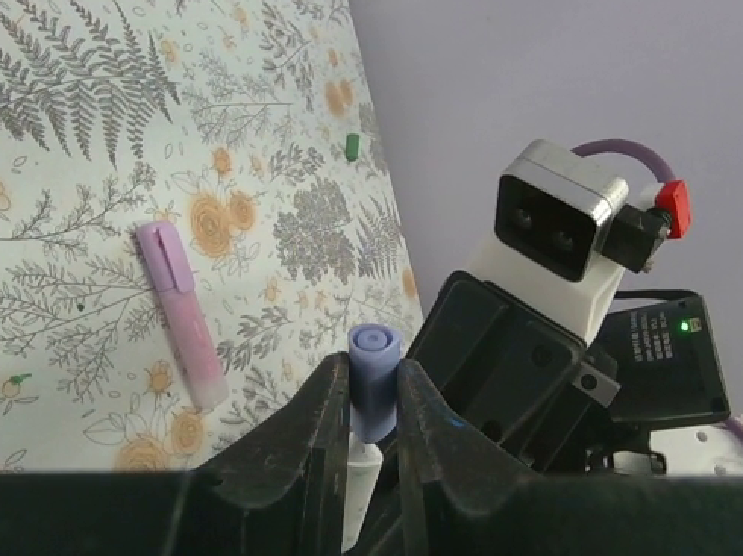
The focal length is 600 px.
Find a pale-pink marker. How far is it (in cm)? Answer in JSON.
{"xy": [179, 315], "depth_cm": 35.5}
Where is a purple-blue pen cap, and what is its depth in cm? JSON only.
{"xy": [375, 352], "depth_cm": 13.4}
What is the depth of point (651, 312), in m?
0.282
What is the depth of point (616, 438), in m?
0.315
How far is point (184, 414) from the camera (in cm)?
35.9
